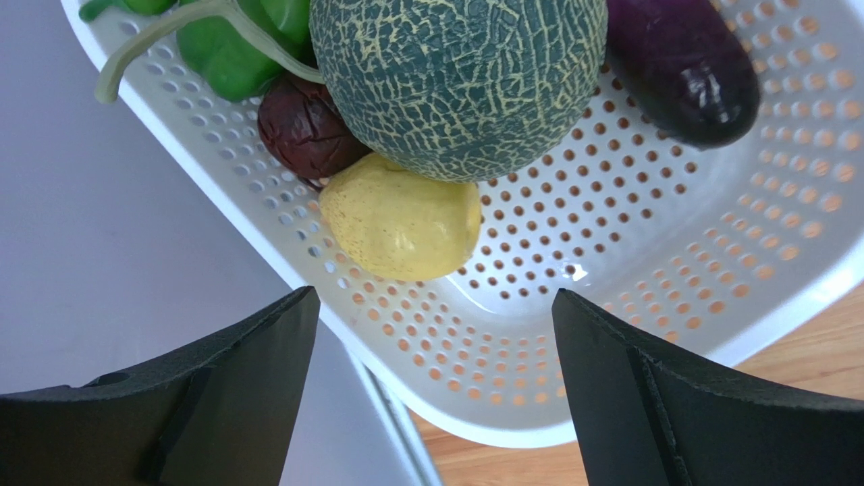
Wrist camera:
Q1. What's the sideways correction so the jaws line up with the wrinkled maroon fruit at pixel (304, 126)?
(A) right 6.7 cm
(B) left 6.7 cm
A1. B

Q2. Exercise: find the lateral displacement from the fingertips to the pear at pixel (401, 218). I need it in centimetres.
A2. Left 1.7 cm.

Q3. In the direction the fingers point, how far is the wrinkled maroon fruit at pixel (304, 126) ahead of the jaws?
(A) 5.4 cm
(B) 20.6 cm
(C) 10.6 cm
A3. C

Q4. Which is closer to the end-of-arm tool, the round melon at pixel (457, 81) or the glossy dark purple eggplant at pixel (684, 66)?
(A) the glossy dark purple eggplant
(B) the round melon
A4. B

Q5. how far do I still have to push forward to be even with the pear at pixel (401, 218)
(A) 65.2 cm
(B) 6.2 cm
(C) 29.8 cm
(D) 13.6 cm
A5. B

